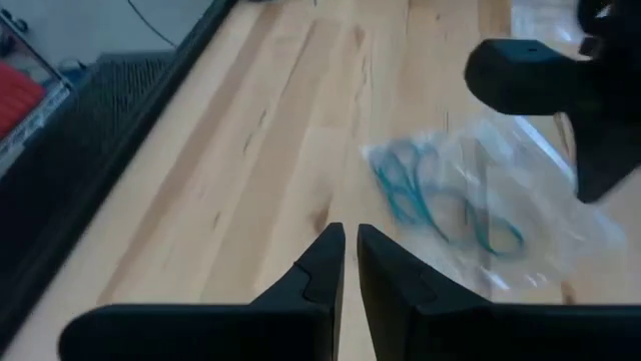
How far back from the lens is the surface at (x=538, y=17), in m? 0.403m
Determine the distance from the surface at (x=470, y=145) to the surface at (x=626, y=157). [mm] 117mm
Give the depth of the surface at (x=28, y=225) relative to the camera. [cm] 50.9cm
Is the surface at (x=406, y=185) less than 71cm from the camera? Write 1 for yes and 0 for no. 1
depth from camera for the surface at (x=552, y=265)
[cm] 23.9cm
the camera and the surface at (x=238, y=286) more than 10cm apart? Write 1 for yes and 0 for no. 1
